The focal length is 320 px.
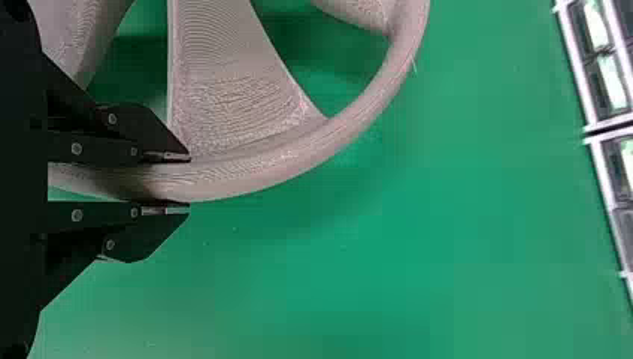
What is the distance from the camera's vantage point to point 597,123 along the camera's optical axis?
0.38m

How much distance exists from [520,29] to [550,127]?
12.8cm

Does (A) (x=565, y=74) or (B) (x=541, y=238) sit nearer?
(B) (x=541, y=238)

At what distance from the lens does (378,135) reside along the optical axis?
0.34 m

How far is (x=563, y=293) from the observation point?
0.35 metres

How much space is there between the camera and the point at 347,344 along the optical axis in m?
0.30

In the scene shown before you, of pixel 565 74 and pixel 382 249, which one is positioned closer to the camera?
pixel 382 249

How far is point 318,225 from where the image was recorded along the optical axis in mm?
314

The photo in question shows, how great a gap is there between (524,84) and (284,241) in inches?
13.39

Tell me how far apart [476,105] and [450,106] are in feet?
0.12

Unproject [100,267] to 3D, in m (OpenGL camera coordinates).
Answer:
(-0.186, -0.072, -0.273)

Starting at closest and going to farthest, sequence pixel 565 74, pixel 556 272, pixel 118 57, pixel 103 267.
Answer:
pixel 103 267
pixel 118 57
pixel 556 272
pixel 565 74

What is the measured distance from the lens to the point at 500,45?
38.4 centimetres

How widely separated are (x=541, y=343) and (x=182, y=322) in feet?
1.20

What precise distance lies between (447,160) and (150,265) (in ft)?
1.01

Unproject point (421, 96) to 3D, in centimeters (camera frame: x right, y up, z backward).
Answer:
(11.4, 9.4, -35.2)

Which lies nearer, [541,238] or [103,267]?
[103,267]

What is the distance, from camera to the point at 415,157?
34.0 centimetres

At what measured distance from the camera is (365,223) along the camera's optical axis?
0.32 meters

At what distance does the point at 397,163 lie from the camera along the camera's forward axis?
1.098 feet

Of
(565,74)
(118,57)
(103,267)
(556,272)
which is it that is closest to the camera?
(103,267)

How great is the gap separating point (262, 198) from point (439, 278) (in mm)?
197

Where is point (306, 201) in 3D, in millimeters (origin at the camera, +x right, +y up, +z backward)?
(-11, -18, -315)
